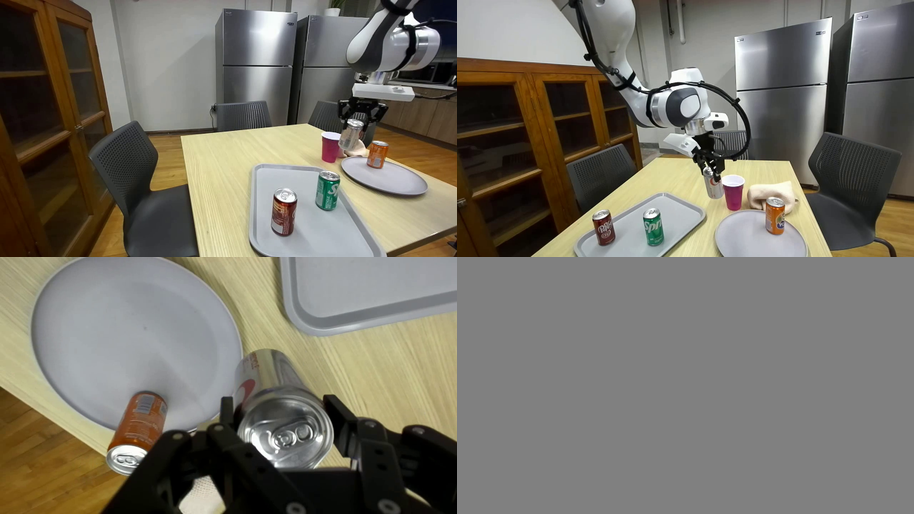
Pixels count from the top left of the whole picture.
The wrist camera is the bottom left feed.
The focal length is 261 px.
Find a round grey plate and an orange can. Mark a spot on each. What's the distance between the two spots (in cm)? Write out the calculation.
Round grey plate: pixel (125, 335), depth ≈ 33.3 cm
Orange can: pixel (143, 417), depth ≈ 33.2 cm
Difference in the image plane ≈ 10.7 cm
Depth difference = 33.3 − 33.2 = 0.1 cm
Distance = √(difference in the image plane² + depth difference²) = √(10.7² + 0.1²) = 10.7 cm
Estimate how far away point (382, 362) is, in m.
0.380
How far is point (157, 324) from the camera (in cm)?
32.8
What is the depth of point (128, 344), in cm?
33.9
